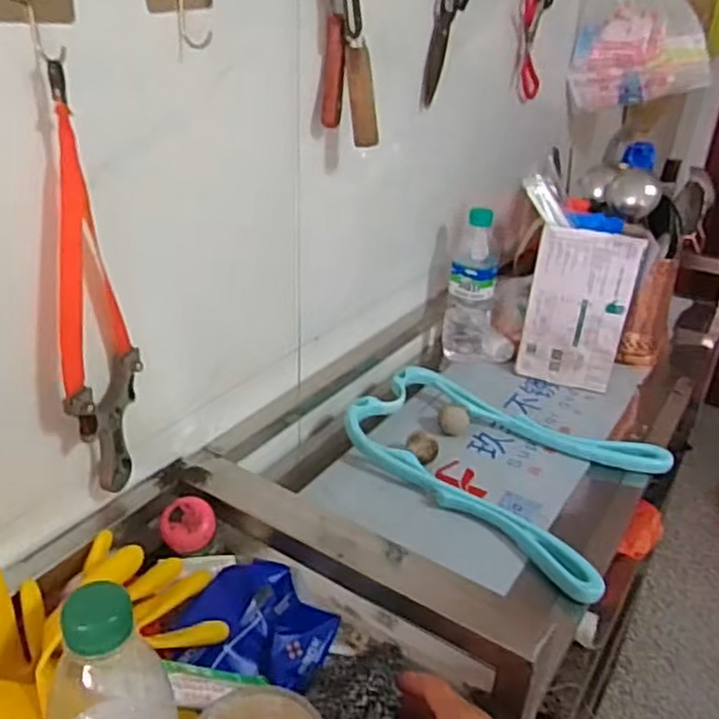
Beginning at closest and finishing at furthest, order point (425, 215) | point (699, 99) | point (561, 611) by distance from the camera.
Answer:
point (561, 611) < point (425, 215) < point (699, 99)

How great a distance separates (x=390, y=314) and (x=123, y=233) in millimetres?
448

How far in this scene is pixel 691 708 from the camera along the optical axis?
1555 mm

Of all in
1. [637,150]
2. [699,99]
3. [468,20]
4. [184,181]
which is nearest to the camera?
[184,181]

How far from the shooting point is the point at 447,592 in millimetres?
517

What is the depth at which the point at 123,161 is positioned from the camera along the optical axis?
506 mm

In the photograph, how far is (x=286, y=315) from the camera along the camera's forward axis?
72.7cm

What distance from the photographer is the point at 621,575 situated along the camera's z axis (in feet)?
3.422

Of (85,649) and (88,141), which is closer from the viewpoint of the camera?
(85,649)

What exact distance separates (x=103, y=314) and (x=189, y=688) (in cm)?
27.3

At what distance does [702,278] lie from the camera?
1238 millimetres

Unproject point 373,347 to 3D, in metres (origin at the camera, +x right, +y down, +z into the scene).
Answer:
(0.017, -0.016, 0.891)

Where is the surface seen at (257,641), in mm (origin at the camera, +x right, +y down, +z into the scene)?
(-80, 220, 534)

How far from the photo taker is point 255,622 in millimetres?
537

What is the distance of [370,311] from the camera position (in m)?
0.892

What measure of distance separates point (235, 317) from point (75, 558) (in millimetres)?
258

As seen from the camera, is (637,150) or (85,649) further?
(637,150)

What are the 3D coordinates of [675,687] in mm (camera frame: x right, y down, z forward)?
(720, 749, 1597)

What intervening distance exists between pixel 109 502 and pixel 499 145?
0.779 m

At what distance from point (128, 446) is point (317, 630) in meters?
0.217

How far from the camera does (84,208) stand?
45.6 centimetres

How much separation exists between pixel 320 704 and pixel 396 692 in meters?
0.055
